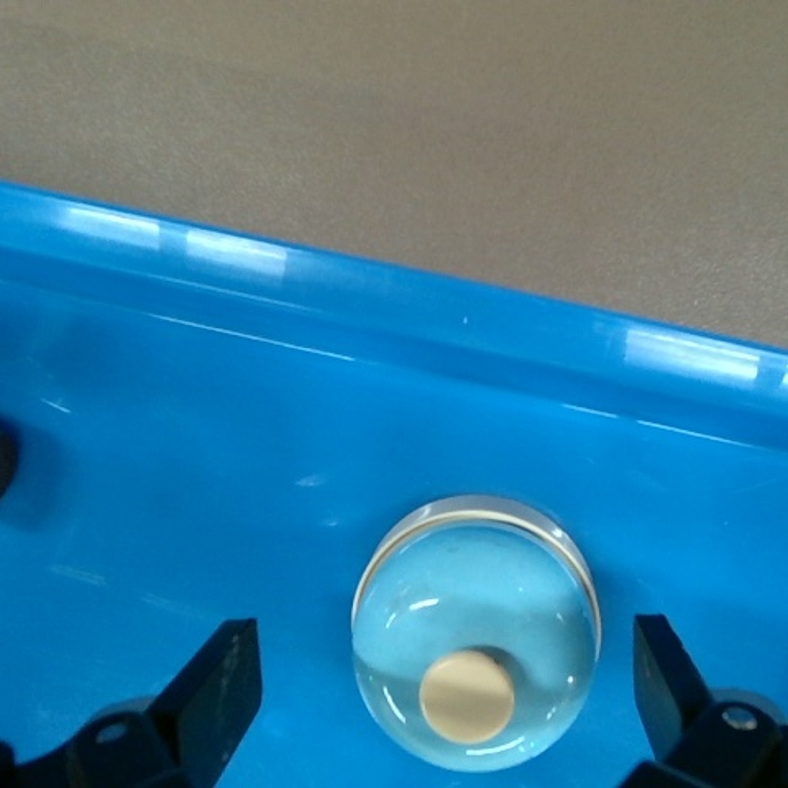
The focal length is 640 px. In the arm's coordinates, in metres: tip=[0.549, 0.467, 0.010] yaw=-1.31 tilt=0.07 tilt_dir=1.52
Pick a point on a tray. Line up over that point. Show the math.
Tray: pixel (453, 330)
Where the gripper would land: (446, 627)
Gap right in the image ≈ 0.006 m
Gap up in the image ≈ 0.076 m
Image right, in the arm's axes = (cos(yaw), sin(yaw)) = (cos(-1.31), sin(-1.31)) = (0.258, -0.966)
Image up, in the arm's axes = (-sin(yaw), cos(yaw)) = (0.966, 0.258)
Move = gap right × image right + gap up × image up = 0.006 × (0.258, -0.966) + 0.076 × (0.966, 0.258) = (0.075, 0.014) m
Goal = tip + move = (0.549, 0.467) + (0.075, 0.014) = (0.624, 0.481) m
Length of the move = √(0.075² + 0.014²) = 0.076 m
Lined up before the move (within 0.02 m)? 0.076 ≥ 0.02, so no
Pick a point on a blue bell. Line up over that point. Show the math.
Blue bell: pixel (473, 632)
Where the gripper would land: (446, 627)
Gap right in the image ≈ 0.009 m
Gap up in the image ≈ 0.011 m
Image right, in the arm's axes = (cos(yaw), sin(yaw)) = (cos(-1.31), sin(-1.31)) = (0.258, -0.966)
Image up, in the arm's axes = (-sin(yaw), cos(yaw)) = (0.966, 0.258)
Move = gap right × image right + gap up × image up = 0.009 × (0.258, -0.966) + 0.011 × (0.966, 0.258) = (0.013, -0.006) m
Goal = tip + move = (0.549, 0.467) + (0.013, -0.006) = (0.562, 0.461) m
Length of the move = √(0.013² + (-0.006)²) = 0.014 m
Lined up before the move (within 0.02 m)? 0.014 < 0.02, so yes
